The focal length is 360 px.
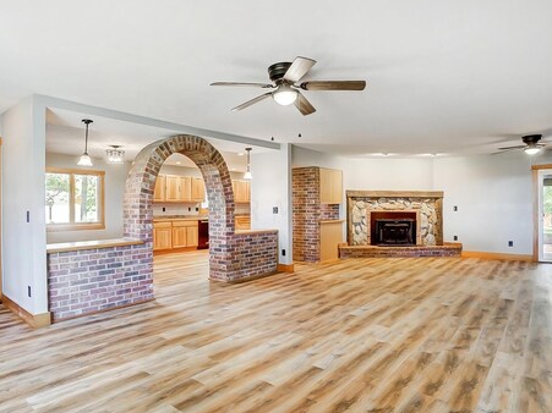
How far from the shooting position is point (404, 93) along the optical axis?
3.80m

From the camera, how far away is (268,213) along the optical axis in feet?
22.5

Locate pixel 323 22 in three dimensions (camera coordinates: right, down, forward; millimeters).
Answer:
(292, -1156, 2284)

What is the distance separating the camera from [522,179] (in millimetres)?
8357

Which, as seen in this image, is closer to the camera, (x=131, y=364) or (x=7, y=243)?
(x=131, y=364)

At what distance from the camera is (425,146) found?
7.16 metres

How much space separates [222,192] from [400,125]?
2891mm

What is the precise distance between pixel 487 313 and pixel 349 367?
2.41 m

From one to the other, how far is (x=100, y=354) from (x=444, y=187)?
8.69 m

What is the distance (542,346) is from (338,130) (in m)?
3.61

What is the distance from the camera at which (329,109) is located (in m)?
4.36

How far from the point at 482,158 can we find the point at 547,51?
21.7 feet

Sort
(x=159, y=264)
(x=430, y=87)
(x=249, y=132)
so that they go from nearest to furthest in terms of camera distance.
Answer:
(x=430, y=87), (x=249, y=132), (x=159, y=264)

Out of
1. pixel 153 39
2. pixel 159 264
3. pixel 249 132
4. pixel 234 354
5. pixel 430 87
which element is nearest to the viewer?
pixel 153 39

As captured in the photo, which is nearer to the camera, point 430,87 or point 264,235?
point 430,87

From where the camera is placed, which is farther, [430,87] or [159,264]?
[159,264]

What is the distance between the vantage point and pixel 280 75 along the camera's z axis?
2.89 meters

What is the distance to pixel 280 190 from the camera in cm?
670

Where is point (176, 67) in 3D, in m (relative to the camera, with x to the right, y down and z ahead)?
(-0.84, -1.16, 2.96)

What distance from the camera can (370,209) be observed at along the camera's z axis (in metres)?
9.30

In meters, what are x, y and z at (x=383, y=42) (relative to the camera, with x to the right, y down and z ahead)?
(0.75, -1.16, 2.60)

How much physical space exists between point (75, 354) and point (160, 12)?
2.74m

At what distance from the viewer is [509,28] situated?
2.46 meters
